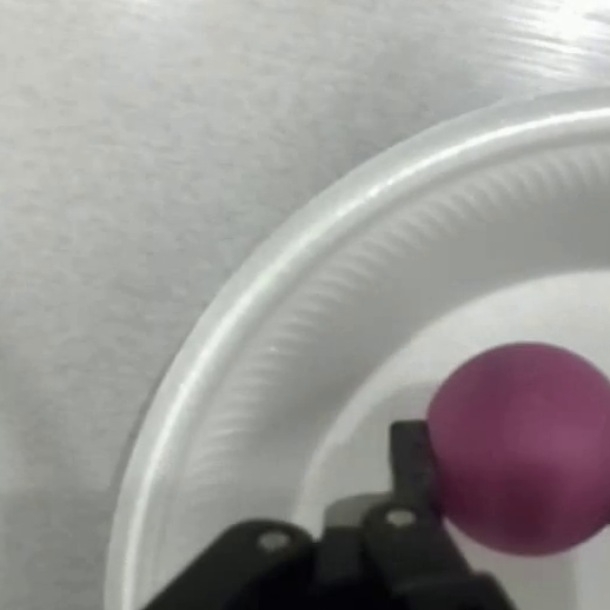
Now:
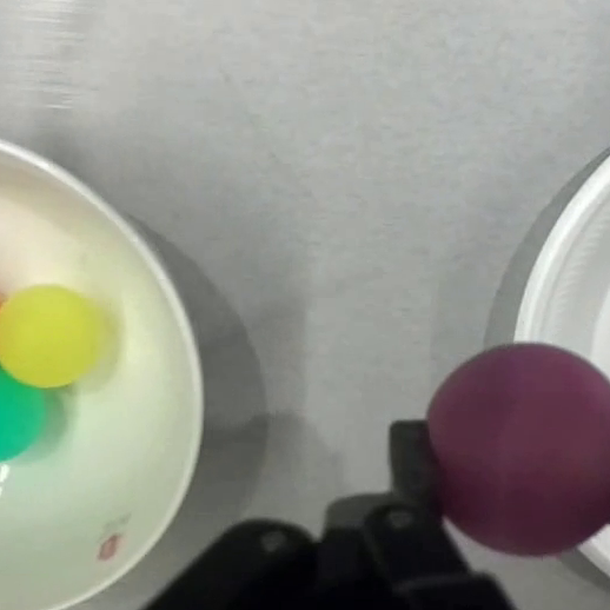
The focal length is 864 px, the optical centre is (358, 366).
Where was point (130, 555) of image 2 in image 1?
out of view
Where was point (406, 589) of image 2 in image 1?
on the gripper
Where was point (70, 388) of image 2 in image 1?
out of view
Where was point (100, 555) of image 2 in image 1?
out of view
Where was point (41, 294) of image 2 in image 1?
out of view
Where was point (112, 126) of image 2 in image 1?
out of view
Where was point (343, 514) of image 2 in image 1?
on the gripper
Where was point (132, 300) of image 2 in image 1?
out of view
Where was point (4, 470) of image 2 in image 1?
out of view
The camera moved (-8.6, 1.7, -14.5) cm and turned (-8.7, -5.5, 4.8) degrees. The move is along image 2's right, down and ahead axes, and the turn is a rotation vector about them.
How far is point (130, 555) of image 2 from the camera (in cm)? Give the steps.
In image 1: out of view, so can't triangulate
Depth by eye ≈ 30.9 cm
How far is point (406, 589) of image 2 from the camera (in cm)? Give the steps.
In image 1: it moves with the camera, so can't triangulate
Depth by eye ≈ 10.2 cm
